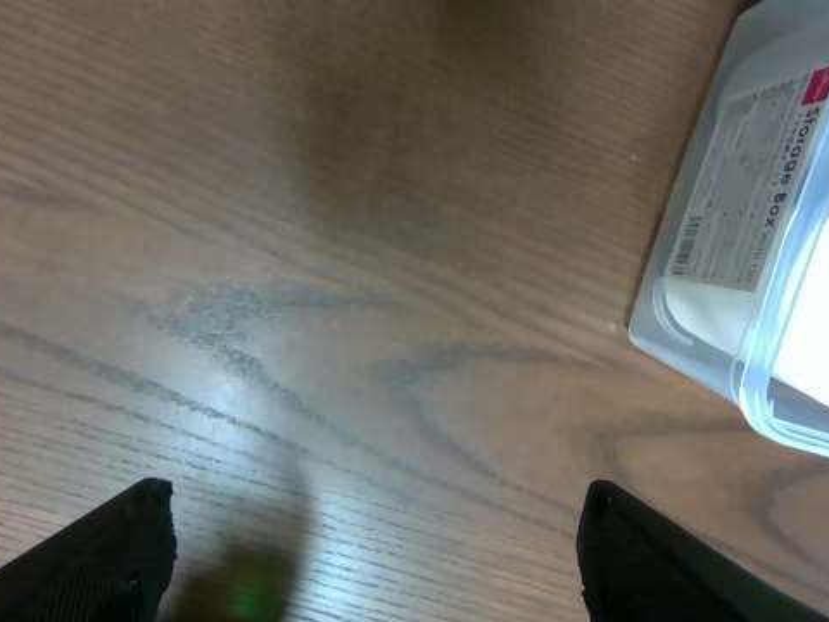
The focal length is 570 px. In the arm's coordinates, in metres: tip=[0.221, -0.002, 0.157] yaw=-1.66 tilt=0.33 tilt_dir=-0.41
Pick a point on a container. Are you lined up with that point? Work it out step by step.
Container: pixel (791, 128)
Going straight down, the gripper lands at: (334, 334)
Error right in the image ~ 0.149 m
Error up in the image ~ 0.083 m
Image right, in the arm's axes = (cos(yaw), sin(yaw)) = (cos(-1.66), sin(-1.66)) = (-0.089, -0.996)
Image up, in the arm's axes = (-sin(yaw), cos(yaw)) = (0.996, -0.089)
Move = error right * image right + error up * image up = 0.149 * (-0.089, -0.996) + 0.083 * (0.996, -0.089) = (0.069, -0.156) m
Target = tip + move = (0.221, -0.002) + (0.069, -0.156) = (0.290, -0.158) m
Length of the move = sqrt(0.069**2 + (-0.156)**2) = 0.171 m
Lined up (within 0.02 m)? 0.171 >= 0.02, so no
